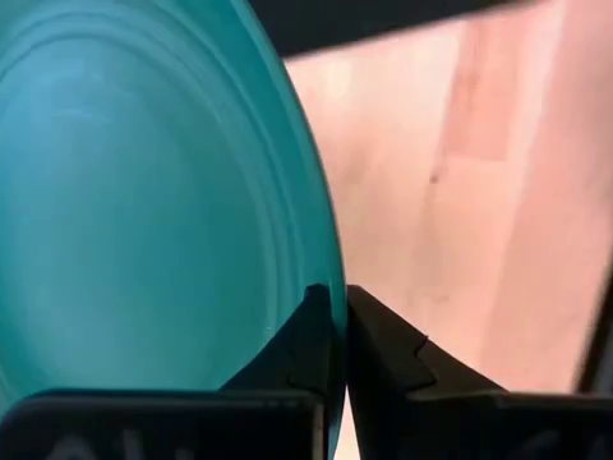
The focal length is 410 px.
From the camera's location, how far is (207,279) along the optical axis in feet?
0.47

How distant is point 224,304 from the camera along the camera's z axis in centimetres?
14.3

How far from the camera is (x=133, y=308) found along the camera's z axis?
0.510 feet

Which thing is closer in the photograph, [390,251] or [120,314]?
[120,314]

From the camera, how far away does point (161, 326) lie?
0.499ft

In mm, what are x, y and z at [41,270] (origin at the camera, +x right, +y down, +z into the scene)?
(-113, 17, 168)

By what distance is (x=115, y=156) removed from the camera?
0.488 ft

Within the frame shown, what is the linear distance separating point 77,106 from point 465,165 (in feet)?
0.66

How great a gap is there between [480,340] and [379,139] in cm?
13.1

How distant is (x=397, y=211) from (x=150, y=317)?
157 mm

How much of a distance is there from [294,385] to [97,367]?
13.9 centimetres

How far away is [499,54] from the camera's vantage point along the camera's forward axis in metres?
0.23

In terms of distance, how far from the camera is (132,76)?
0.14 meters

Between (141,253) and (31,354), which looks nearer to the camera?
(141,253)

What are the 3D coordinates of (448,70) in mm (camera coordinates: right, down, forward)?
(81, -91, 242)

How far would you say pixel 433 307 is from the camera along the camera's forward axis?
24.9cm

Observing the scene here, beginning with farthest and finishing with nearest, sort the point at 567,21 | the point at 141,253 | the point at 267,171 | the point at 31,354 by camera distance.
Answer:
the point at 567,21
the point at 31,354
the point at 141,253
the point at 267,171

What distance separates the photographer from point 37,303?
17.1 centimetres

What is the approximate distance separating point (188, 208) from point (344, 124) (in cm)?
14.2

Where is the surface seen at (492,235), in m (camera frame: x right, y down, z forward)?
(0.105, 0.003, 0.241)

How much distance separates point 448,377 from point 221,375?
0.10 metres

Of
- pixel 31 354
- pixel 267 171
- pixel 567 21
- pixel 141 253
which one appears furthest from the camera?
pixel 567 21
